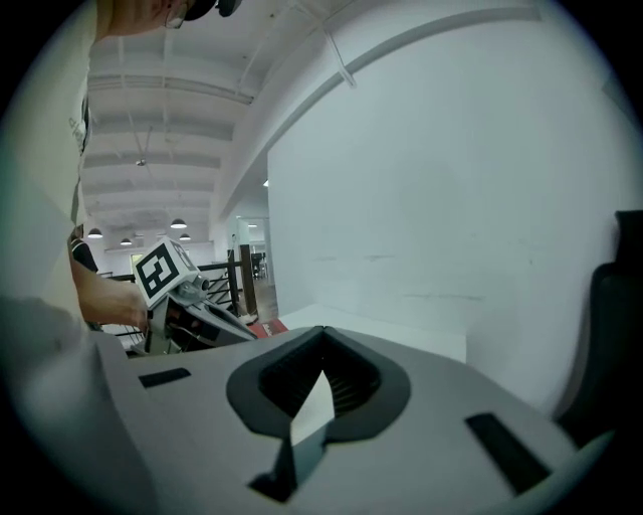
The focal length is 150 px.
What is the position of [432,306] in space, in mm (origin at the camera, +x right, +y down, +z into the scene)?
(399, 180, 463)

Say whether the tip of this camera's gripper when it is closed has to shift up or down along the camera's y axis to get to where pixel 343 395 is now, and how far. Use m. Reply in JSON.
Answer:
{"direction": "down", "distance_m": 0.036}

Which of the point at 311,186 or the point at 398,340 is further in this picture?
the point at 311,186

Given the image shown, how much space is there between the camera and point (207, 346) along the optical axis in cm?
15.9

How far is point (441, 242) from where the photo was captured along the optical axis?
0.434m

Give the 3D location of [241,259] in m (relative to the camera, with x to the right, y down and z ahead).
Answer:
(-1.253, 0.042, 2.210)

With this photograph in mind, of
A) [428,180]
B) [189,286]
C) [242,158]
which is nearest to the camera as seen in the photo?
[189,286]

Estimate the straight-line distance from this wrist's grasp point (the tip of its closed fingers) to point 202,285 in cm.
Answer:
20.6

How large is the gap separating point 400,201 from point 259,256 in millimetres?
5625

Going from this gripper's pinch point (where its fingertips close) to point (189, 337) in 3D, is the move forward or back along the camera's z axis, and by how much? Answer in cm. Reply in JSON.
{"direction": "forward", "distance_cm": 4.3}

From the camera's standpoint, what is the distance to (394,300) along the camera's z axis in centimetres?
57.2

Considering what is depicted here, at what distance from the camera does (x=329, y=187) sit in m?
0.773

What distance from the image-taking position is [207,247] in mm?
5459

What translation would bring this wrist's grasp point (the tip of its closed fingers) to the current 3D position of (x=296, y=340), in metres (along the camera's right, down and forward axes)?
(-0.009, -0.001, -0.020)

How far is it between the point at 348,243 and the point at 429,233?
0.359 m

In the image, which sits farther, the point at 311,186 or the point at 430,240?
the point at 311,186

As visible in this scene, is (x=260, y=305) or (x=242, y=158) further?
(x=260, y=305)

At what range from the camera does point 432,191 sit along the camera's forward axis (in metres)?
0.435

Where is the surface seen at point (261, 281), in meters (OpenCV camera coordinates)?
(-2.124, 0.876, 5.116)

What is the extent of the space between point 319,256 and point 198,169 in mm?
4629

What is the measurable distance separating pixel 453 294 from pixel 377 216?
16.07 inches

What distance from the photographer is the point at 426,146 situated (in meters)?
0.415

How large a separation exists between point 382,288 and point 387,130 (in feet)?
2.217

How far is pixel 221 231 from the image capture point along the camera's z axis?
4354mm

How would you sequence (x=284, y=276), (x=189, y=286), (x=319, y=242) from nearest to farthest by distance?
(x=189, y=286), (x=319, y=242), (x=284, y=276)

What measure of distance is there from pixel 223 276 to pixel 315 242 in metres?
2.246

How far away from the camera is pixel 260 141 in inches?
50.43
